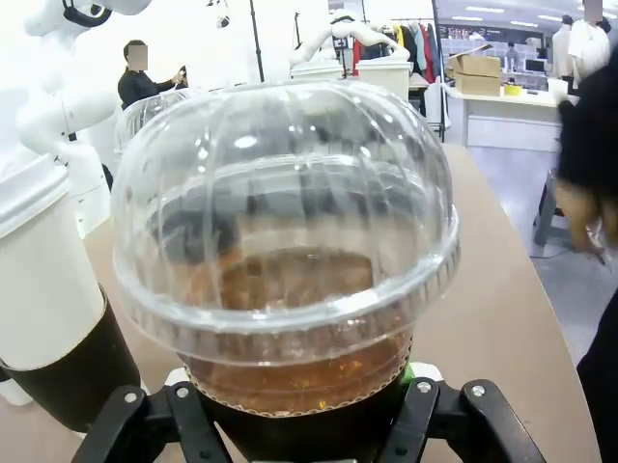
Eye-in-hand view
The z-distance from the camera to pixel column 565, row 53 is 3.2 meters.
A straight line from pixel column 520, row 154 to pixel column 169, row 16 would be 3.7 meters long.
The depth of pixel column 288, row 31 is 2.2 meters.
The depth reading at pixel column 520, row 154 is 3.3 meters.
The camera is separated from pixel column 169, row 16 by 2.2 meters.
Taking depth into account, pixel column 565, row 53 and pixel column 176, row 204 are 5.2 meters apart.
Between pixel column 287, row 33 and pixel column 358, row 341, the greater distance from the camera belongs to pixel column 287, row 33.
